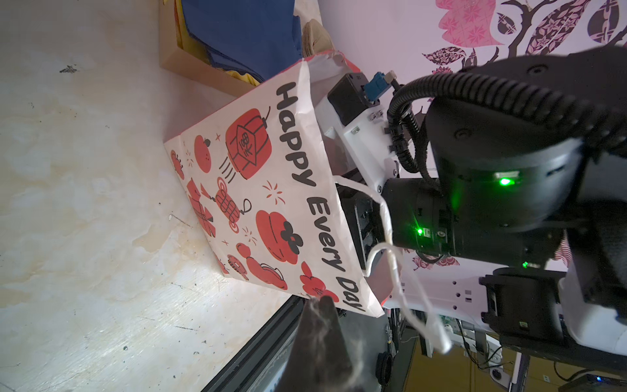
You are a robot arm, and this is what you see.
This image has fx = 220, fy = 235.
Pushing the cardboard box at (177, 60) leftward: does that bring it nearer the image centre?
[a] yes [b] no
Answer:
[b]
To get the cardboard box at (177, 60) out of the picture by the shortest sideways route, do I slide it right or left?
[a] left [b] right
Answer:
[a]
